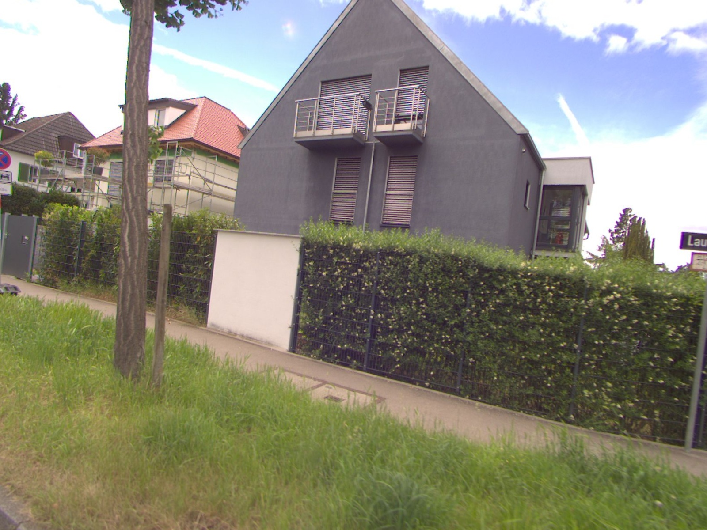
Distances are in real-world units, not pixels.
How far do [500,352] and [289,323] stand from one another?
315 cm

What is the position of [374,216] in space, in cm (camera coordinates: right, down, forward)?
(71, -155, 1471)

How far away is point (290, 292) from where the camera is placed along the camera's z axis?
271 inches

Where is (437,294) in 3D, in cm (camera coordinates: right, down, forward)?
(111, 38, 578)

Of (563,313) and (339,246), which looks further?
(339,246)

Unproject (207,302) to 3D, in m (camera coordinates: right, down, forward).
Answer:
(-2.72, 0.68, 8.03)

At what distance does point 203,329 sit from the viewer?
7.56 m

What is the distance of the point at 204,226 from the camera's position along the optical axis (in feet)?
26.9

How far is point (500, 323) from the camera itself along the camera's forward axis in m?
5.71

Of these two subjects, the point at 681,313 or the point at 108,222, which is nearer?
the point at 681,313

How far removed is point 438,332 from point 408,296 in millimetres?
607

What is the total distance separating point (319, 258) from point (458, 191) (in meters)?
7.91

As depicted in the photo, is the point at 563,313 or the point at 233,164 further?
the point at 233,164

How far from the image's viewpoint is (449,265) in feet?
18.8

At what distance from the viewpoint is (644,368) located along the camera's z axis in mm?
5152

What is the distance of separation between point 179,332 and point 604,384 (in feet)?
20.3

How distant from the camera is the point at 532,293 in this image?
5377 millimetres

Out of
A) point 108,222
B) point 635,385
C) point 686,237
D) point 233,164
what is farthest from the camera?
point 233,164

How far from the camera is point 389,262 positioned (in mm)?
6101

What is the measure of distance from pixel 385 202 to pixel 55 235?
9.45m

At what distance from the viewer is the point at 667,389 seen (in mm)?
5223

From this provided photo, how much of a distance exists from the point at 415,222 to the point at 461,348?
872cm

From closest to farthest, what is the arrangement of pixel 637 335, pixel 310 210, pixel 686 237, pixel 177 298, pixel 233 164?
1. pixel 686 237
2. pixel 637 335
3. pixel 177 298
4. pixel 310 210
5. pixel 233 164
